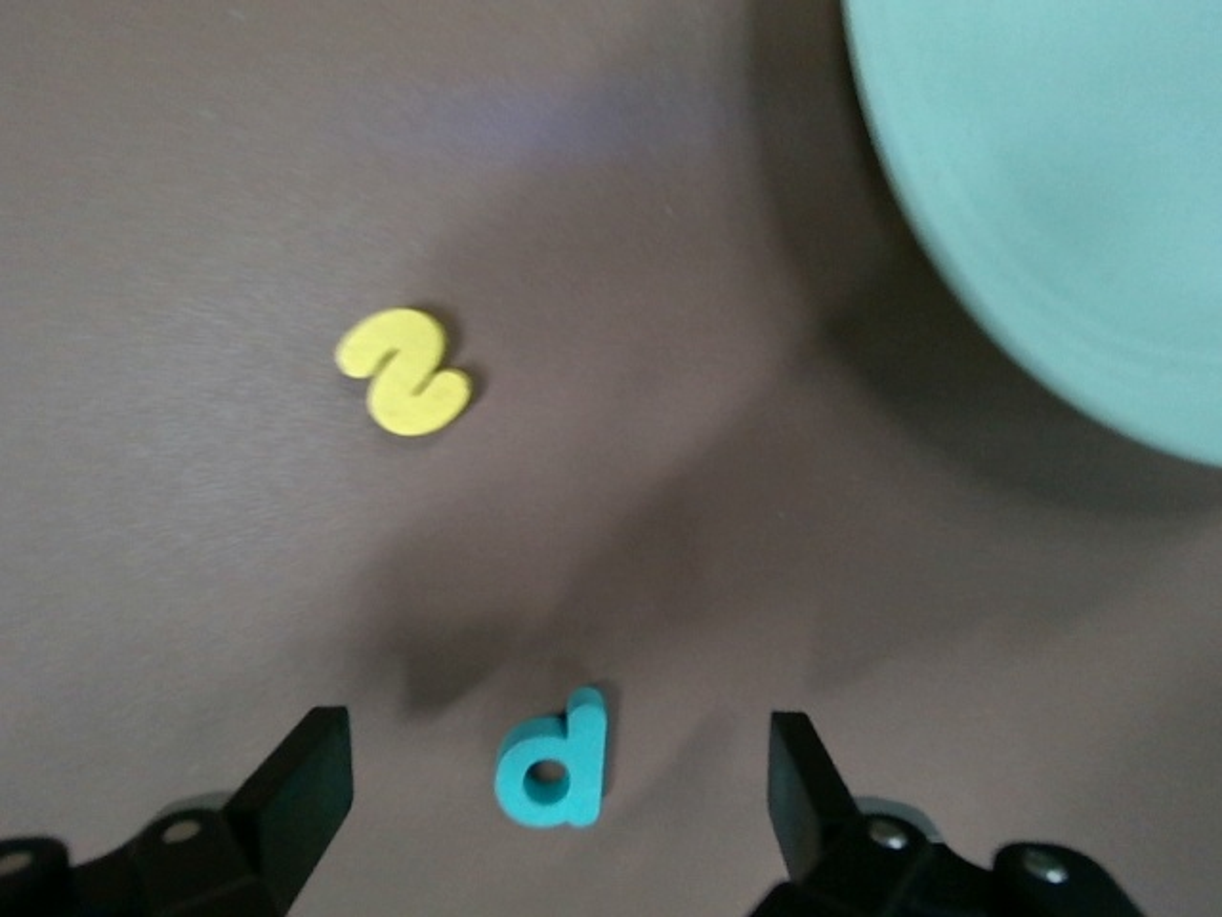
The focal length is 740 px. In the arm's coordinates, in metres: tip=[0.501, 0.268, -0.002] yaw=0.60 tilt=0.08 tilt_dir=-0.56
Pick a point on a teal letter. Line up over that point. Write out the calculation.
Teal letter: at (566, 744)
Spot straight below the gripper: (566, 730)
Offset right in the picture: about -0.001 m
Offset up in the picture: about -0.003 m
Picture right, in the arm's axes = (cos(yaw), sin(yaw)) = (cos(0.60), sin(0.60)) = (0.825, 0.565)
Picture up, in the arm's axes = (-sin(yaw), cos(yaw)) = (-0.565, 0.825)
Move = offset right * picture right + offset up * picture up = -0.001 * (0.825, 0.565) + (-0.003) * (-0.565, 0.825) = (0.001, -0.003) m
Target = tip + move = (0.501, 0.268) + (0.001, -0.003) = (0.502, 0.265) m
Distance to move = sqrt(0.001^2 + (-0.003)^2) = 0.003 m
Lined up before the move (within 0.02 m)? 0.003 < 0.02, so yes
